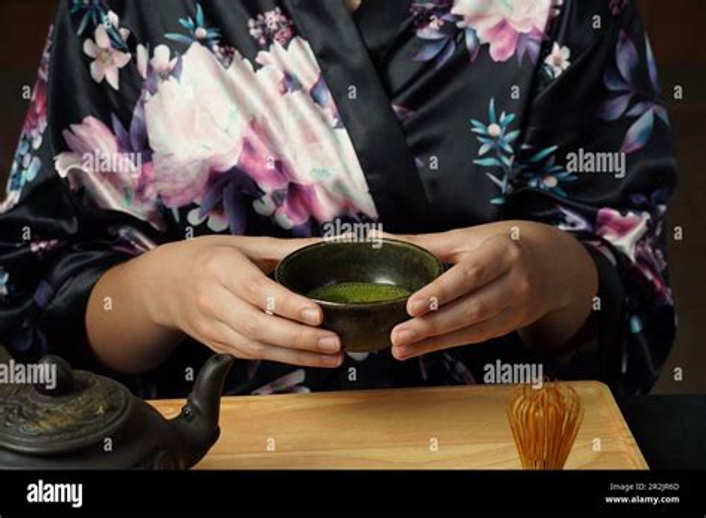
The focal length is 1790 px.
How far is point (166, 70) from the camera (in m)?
1.364
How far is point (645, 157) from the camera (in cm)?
138.1
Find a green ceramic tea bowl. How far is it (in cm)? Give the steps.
Location: (359, 286)
Endpoints: (274, 277), (438, 276)
Size in pixels = √((438 - 274)² + (277 - 276)²) = 164 px
Real size ≈ 11.1 cm
Depth = focal length × real size / size in pixels = 1790 × 11.1 / 164 = 121.2 cm
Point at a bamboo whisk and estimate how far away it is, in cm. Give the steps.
Location: (544, 424)
Endpoints: (539, 468), (550, 383)
Size in pixels = √((550 - 539)² + (468 - 383)²) = 86 px
Real size ≈ 5.6 cm
Depth = focal length × real size / size in pixels = 1790 × 5.6 / 86 = 116.6 cm
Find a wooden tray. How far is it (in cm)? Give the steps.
Location: (399, 430)
Endpoints: (154, 404), (627, 430)
Size in pixels = √((627 - 154)² + (430 - 404)²) = 474 px
Real size ≈ 32.3 cm
Depth = focal length × real size / size in pixels = 1790 × 32.3 / 474 = 122.0 cm
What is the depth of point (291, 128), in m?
1.345
